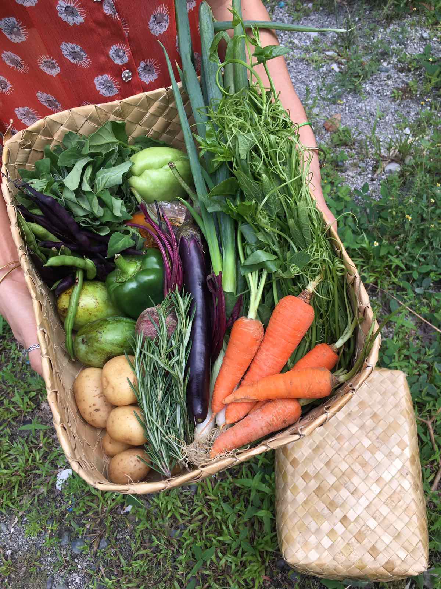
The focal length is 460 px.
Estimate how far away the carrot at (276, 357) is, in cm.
53.8
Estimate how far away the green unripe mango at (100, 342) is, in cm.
57.3
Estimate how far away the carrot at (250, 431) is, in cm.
52.3
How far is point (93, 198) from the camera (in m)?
0.60
